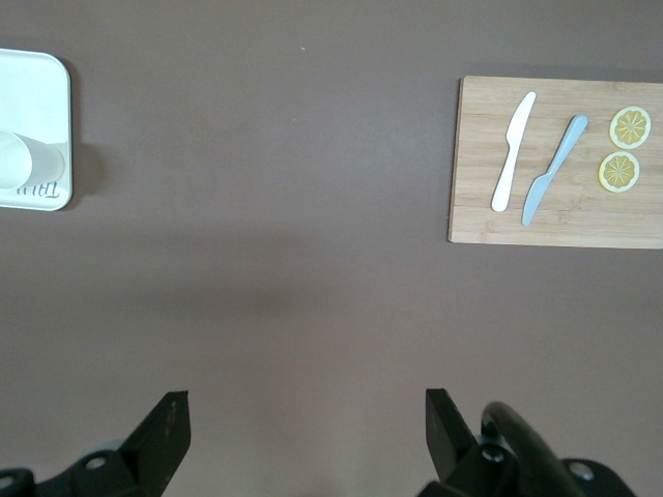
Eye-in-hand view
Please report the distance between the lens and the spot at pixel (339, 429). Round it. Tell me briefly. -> About 0.67 m from the camera.
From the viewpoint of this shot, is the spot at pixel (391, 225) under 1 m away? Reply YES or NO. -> YES
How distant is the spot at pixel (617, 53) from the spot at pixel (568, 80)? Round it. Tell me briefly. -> Roughly 0.09 m.
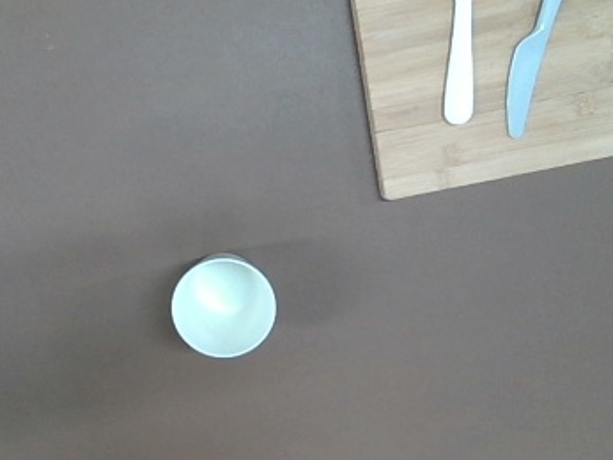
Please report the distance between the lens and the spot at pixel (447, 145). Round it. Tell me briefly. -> About 0.58 m from the camera.
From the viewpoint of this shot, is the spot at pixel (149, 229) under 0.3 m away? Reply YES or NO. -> NO
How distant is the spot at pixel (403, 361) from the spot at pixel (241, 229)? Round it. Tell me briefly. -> Roughly 0.19 m.
